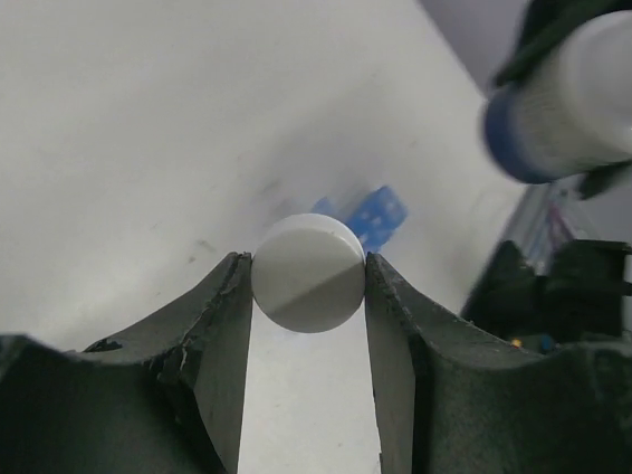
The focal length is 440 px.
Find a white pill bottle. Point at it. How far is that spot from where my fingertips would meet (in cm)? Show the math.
Where the fingertips would meet: at (310, 263), depth ≈ 14.9 cm
White pill bottle: at (591, 110), depth ≈ 14.3 cm
Forward = object depth - fingertip depth = 14.3 - 14.9 = -0.6 cm
Right of the fingertips ≈ 9.3 cm
Down from the fingertips ≈ -5.1 cm
Straight-line distance = √(forward² + right² + down²) = √((-0.6)² + 9.3² + (-5.1)²) = 10.6 cm
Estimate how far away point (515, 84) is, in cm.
17.6
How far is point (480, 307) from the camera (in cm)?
49.0
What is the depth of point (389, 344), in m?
0.092
